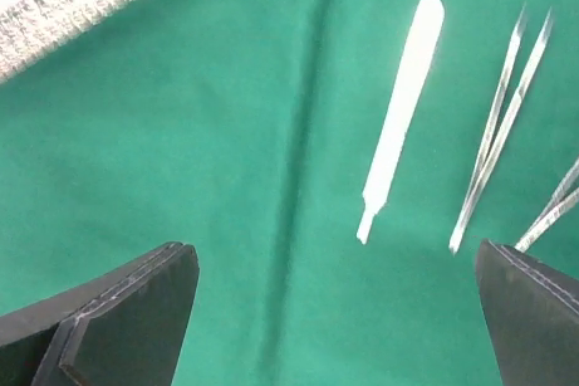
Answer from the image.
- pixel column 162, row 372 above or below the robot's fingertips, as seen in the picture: below
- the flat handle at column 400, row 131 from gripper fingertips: 11.3 cm
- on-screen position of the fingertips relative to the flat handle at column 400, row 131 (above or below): below
